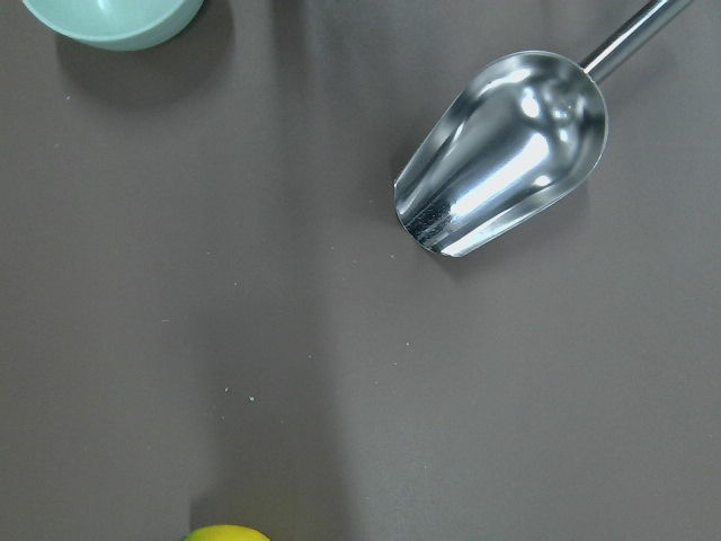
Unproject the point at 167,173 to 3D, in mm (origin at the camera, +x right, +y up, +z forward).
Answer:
(-142, 70, 381)

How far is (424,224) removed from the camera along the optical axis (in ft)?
1.19

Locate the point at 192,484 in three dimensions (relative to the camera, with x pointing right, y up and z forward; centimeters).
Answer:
(-12.1, -15.4, 37.2)

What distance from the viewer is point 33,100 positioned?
388mm

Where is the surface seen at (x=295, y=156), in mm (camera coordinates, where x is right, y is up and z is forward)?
(-48, 82, 379)

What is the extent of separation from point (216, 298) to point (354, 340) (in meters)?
0.10

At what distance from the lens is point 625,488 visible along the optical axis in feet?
1.18

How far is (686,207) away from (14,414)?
0.51m

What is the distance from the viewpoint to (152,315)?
377mm

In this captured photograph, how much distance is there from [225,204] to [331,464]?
0.660 ft

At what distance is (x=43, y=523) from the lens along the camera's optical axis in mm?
376

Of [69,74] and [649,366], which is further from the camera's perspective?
[69,74]

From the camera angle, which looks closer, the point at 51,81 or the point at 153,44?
the point at 153,44

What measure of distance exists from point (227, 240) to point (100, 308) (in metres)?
0.10

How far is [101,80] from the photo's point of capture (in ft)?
1.27

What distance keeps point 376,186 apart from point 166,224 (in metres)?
0.16

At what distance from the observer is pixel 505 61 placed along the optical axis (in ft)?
1.08

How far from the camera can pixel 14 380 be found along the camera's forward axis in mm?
380

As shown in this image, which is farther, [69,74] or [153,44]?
[69,74]

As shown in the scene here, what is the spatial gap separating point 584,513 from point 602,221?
0.666 ft

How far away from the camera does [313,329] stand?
0.37 m
